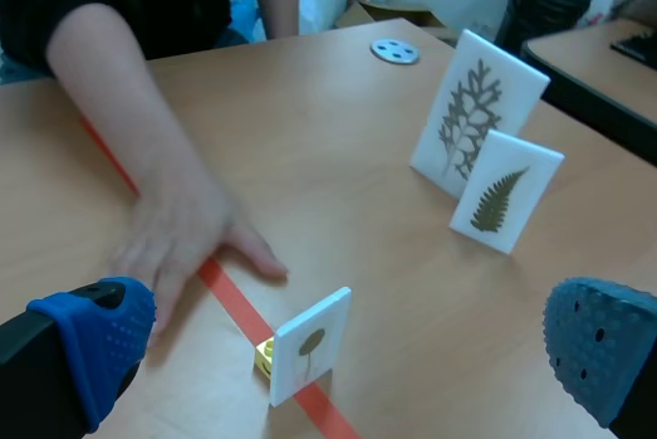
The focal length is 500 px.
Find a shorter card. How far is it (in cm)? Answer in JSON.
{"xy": [308, 341], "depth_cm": 30.5}
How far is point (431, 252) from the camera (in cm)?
46.5
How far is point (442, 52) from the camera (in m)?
0.771
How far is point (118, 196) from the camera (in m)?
0.444
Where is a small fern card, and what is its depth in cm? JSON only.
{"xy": [514, 169], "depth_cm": 42.9}
